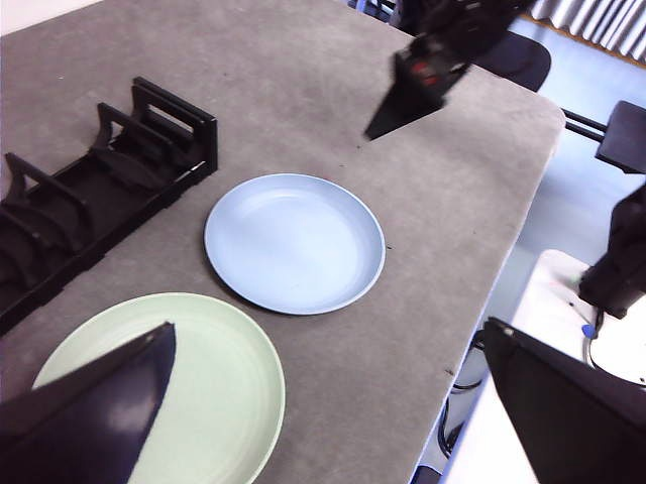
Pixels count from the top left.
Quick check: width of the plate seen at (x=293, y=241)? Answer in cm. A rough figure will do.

20 cm

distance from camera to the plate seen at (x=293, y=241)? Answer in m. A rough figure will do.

0.54 m

